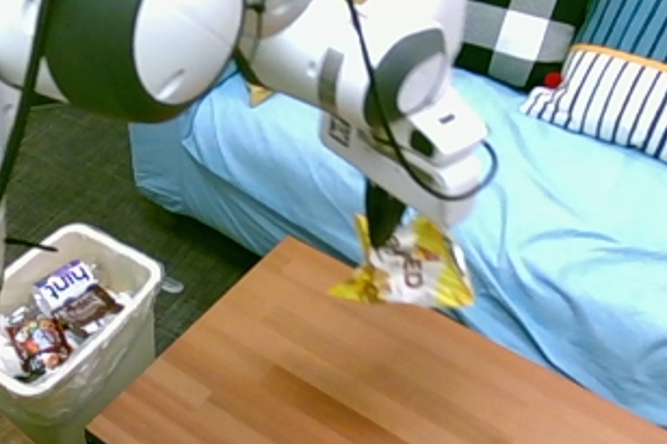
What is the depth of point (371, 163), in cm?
90.7
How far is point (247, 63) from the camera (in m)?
0.765
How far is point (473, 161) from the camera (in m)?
0.821
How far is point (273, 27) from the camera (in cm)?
53.9
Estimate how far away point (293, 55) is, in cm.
73.4
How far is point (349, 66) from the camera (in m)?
0.705
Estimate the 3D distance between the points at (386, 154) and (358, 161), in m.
0.049
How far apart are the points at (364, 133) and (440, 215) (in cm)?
12.5
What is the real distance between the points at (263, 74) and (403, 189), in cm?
21.0
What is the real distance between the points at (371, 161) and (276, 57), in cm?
20.7
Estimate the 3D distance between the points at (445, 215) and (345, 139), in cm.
15.2
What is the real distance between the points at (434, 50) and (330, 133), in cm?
24.0
